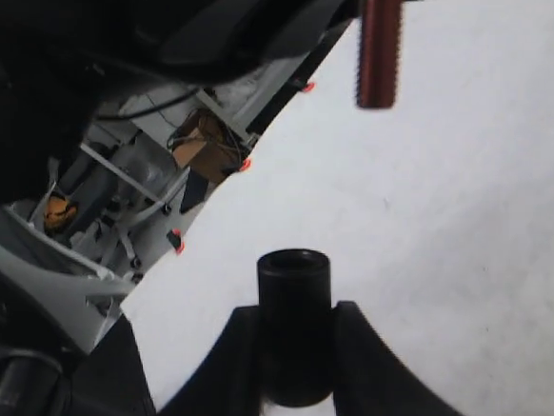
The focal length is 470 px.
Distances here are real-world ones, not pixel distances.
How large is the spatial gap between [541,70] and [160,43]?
1.271 feet

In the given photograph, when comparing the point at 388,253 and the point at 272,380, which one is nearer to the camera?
the point at 272,380

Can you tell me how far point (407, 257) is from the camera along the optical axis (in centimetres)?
38.0

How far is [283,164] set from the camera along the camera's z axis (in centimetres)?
62.0

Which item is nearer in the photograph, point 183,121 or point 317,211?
point 317,211

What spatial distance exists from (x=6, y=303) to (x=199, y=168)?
4.907 ft

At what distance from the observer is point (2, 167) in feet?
0.655

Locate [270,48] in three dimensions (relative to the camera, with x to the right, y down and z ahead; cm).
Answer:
(-0.2, -5.1, 14.8)

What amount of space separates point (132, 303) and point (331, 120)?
14.85 inches

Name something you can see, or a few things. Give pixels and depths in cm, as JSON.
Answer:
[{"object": "black sleeve", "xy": [293, 282], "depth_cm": 10.4}]

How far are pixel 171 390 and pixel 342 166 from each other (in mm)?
297

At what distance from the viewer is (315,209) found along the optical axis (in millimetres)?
509

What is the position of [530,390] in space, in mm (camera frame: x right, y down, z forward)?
(142, 102, 262)

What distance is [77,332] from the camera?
888 millimetres

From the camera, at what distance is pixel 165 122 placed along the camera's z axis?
2703 millimetres

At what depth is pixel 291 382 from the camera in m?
0.107

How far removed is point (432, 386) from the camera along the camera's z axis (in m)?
0.302

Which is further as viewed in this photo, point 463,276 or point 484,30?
point 484,30
